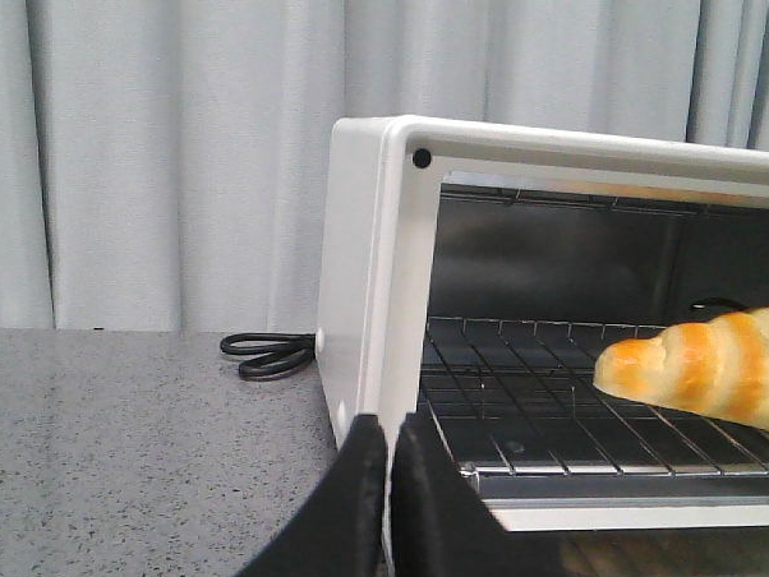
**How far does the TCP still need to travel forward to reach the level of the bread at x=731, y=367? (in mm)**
~160 mm

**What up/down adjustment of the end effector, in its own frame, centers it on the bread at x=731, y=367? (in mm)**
Down by 68 mm

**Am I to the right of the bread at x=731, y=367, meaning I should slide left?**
No

